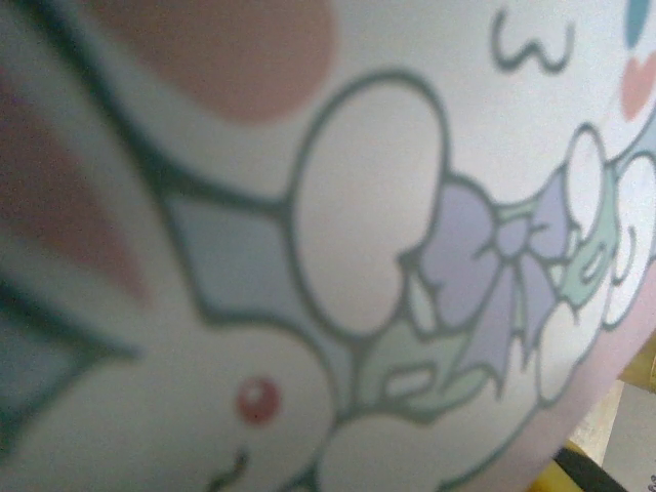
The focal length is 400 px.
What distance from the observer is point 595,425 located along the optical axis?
38.9 centimetres

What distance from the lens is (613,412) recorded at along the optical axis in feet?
1.402

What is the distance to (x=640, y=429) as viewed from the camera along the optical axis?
1.586 ft

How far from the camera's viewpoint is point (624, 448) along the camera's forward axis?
1.621 ft

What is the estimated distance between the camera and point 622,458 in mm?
494
